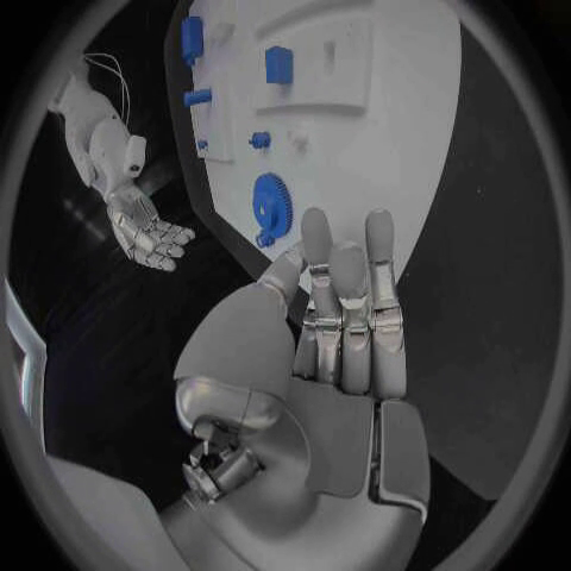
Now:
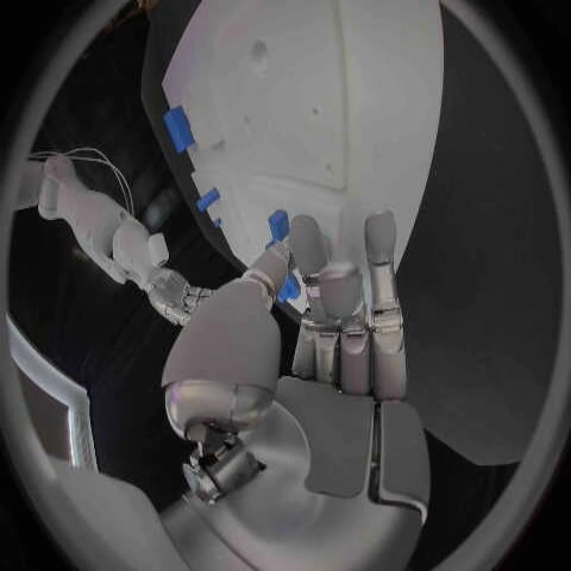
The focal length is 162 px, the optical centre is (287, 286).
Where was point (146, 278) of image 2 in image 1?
[112, 185]
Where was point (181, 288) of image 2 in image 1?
[148, 216]
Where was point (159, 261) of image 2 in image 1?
[132, 165]
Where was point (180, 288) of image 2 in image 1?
[146, 215]
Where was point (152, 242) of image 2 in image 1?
[132, 144]
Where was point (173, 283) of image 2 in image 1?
[140, 206]
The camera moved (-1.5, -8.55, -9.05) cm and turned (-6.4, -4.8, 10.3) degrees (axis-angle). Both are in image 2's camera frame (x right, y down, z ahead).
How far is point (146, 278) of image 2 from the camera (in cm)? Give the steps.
Match in image 1: (112, 185)
Lens distortion: too large to triangulate
Depth by eye ≈ 25.4 cm
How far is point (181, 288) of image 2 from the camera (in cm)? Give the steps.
Match in image 1: (148, 216)
Lens distortion: too large to triangulate
Depth by eye ≈ 31.8 cm
